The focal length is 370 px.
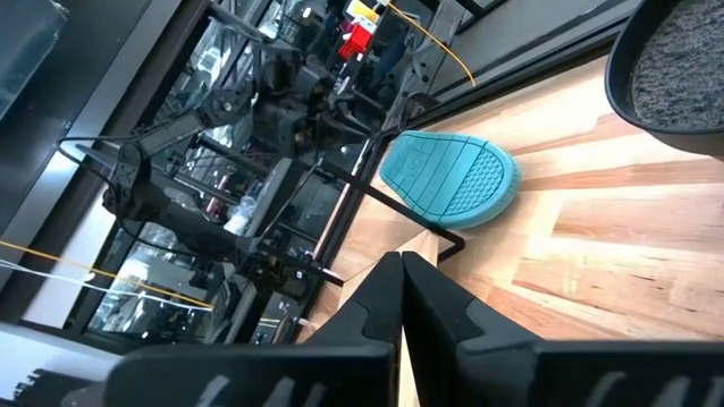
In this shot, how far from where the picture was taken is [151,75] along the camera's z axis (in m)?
3.493

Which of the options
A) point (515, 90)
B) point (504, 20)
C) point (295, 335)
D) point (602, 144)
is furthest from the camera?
point (504, 20)

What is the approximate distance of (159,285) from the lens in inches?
140.47

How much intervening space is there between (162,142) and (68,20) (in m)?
3.683

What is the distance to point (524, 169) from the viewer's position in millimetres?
367

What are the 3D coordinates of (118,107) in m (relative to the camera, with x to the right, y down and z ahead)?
(-2.243, -0.889, 3.391)

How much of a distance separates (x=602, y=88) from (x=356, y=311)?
1.162ft

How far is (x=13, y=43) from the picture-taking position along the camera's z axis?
278.4cm

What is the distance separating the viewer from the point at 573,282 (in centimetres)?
26.0

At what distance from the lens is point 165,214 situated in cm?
66.6

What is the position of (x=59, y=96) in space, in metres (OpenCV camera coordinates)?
(-2.602, -0.918, 3.171)

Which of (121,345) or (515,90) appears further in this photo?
(121,345)

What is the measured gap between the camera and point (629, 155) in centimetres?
26.3

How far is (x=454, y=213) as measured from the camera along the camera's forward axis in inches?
14.70

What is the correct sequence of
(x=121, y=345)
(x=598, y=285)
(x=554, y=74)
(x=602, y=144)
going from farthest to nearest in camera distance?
(x=121, y=345) → (x=554, y=74) → (x=602, y=144) → (x=598, y=285)

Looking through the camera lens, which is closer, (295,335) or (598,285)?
(598,285)

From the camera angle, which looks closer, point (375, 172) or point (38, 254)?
point (375, 172)

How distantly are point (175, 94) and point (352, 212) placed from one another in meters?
3.473

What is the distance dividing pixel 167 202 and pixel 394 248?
43.1cm

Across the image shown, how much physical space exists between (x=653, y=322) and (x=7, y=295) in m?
4.377

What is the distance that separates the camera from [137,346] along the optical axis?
3518 mm

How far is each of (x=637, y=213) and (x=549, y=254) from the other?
0.227ft

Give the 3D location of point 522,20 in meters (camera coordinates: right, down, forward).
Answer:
(1.181, -1.344, 2.658)
